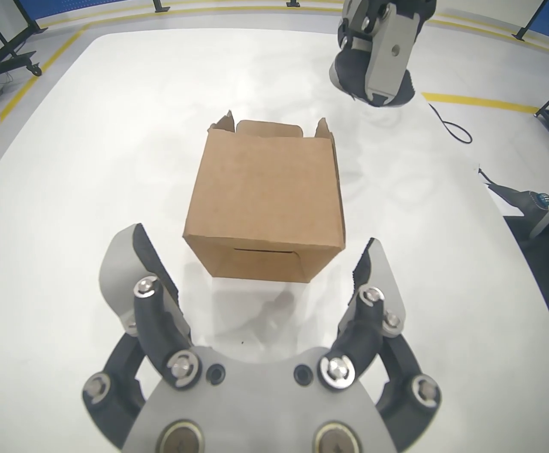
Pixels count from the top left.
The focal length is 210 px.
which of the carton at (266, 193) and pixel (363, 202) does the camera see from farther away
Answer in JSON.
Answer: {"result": "pixel (363, 202)"}
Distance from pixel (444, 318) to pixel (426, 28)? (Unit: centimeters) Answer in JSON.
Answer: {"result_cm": 313.9}
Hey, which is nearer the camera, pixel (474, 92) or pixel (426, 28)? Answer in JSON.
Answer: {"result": "pixel (474, 92)"}
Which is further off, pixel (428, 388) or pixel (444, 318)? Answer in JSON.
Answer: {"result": "pixel (444, 318)"}
